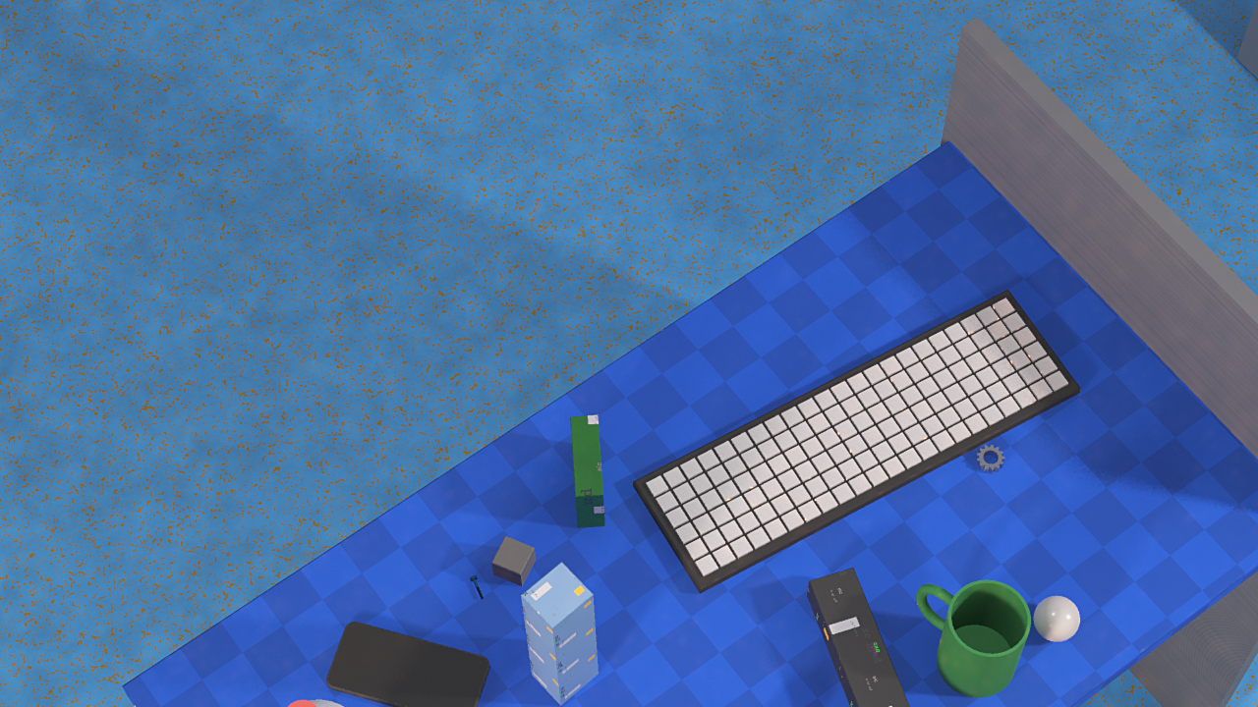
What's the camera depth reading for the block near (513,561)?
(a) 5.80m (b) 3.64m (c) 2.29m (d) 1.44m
c
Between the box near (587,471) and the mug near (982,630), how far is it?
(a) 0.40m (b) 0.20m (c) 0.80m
a
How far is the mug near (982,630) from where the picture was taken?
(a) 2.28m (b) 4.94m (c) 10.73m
a
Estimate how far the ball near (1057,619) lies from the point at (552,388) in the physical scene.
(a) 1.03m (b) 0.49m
a
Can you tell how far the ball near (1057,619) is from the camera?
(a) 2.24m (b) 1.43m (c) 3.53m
a
